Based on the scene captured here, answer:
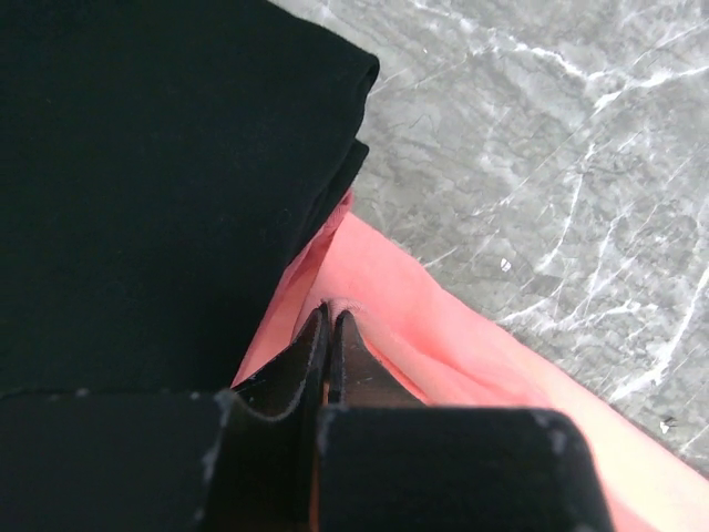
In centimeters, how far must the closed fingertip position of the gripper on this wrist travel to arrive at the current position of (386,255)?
7.3

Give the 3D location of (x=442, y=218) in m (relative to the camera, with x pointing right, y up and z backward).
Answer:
(0.048, 0.027, -0.234)

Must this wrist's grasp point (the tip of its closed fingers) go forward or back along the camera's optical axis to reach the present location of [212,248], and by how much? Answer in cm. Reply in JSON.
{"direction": "back", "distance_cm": 2.8}

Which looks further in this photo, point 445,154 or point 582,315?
point 582,315

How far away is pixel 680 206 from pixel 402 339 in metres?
0.222

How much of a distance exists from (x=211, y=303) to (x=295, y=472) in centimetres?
7.4

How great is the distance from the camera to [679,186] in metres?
0.282

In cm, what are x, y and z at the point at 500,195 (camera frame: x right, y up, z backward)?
(8.3, 4.1, -24.3)

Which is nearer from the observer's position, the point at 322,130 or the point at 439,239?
the point at 322,130

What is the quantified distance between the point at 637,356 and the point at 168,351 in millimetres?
292

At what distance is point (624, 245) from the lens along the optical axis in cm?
27.2

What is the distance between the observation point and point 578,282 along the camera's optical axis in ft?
0.866

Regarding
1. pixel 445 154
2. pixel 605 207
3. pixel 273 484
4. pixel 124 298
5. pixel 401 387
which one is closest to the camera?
pixel 273 484

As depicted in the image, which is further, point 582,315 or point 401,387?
point 582,315

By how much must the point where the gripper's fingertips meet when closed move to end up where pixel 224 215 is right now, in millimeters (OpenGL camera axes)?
(-31, 33, 27)

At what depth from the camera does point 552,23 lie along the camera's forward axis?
0.243m

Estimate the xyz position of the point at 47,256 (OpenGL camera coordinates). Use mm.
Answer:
(-79, 3, -111)

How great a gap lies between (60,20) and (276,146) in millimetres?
71

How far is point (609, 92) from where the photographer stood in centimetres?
25.9

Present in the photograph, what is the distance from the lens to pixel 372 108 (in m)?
0.218

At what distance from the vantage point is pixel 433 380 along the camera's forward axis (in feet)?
0.659

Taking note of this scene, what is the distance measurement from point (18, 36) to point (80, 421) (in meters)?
0.137

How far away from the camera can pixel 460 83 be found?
230mm

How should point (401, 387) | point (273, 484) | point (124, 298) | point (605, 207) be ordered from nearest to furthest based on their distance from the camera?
point (273, 484)
point (401, 387)
point (124, 298)
point (605, 207)

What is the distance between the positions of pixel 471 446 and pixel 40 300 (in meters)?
0.117

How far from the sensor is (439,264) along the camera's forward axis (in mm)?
236

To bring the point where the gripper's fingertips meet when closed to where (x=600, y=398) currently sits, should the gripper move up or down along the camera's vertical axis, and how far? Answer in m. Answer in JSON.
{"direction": "down", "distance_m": 0.066}
